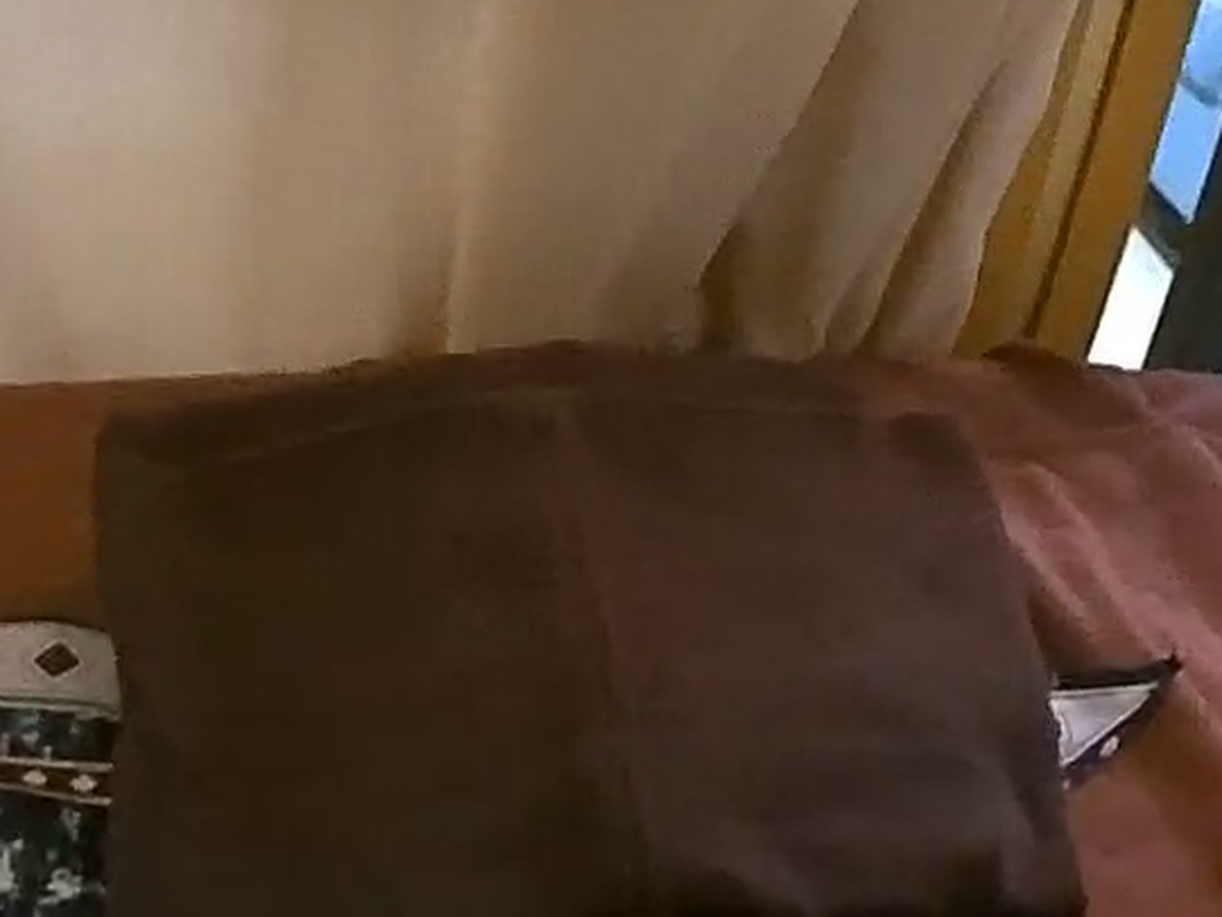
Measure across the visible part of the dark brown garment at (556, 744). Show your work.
Physical span ~ 18.7 cm
Endpoints: (114, 795), (1053, 687)
Span in pixels = sqrt((1053 - 114)**2 + (795 - 687)**2) = 945 px
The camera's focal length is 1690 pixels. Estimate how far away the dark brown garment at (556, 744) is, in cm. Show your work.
Distance = focal length * physical span / span in pixels = 1690 * 18.7 / 945 = 33.4 cm
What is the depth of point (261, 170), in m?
0.421
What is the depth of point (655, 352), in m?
0.453
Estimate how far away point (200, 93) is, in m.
0.403
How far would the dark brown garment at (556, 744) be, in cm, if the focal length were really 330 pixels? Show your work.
Distance = focal length * physical span / span in pixels = 330 * 18.7 / 945 = 6.5 cm
